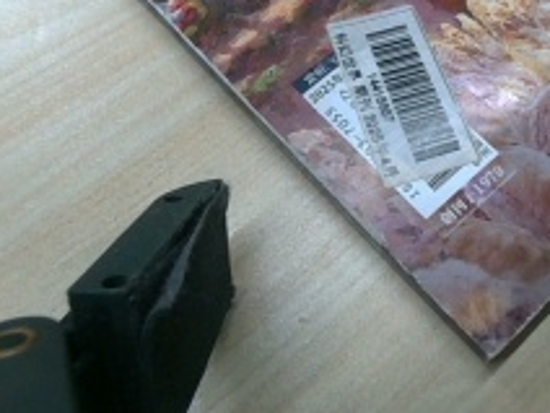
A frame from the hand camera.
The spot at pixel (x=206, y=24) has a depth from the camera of 12 cm.
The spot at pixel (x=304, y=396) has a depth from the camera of 10 cm.
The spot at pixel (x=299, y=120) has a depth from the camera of 11 cm.
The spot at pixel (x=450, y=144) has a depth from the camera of 11 cm.
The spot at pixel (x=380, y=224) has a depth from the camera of 10 cm.
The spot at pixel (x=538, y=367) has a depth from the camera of 10 cm.
